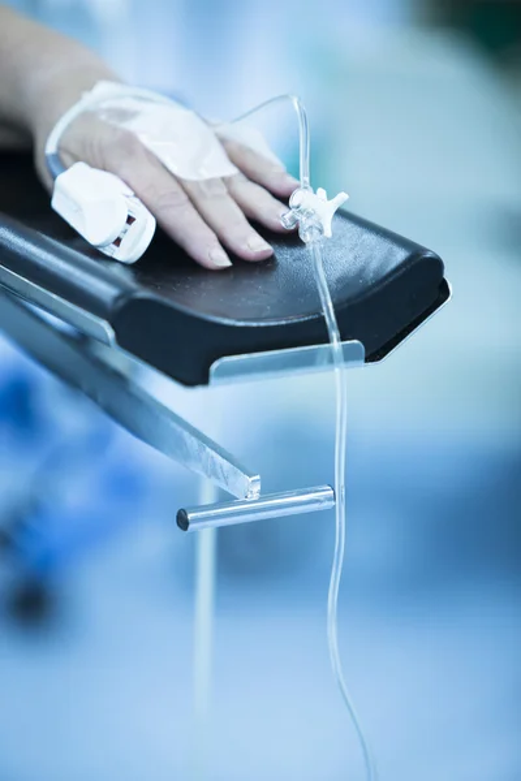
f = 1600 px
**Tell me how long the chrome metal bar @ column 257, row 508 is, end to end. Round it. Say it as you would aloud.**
Three inches.

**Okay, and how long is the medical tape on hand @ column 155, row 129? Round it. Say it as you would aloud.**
Four inches.

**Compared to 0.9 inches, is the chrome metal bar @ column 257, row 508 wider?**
No.

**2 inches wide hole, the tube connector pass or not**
Yes.

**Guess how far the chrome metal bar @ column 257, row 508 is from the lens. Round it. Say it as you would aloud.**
Thirty-three inches.

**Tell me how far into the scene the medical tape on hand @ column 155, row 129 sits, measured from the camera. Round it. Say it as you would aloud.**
Thirty-nine inches.

